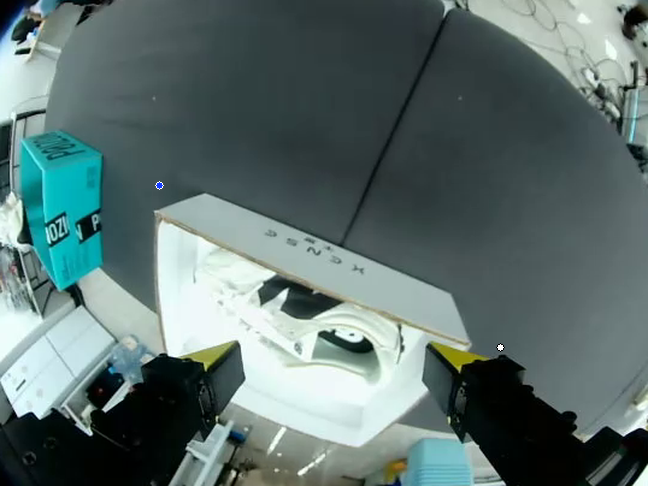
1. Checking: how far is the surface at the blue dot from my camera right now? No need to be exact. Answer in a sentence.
The surface at the blue dot sits 0.35 metres from the camera.
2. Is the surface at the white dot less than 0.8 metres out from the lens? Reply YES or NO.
YES
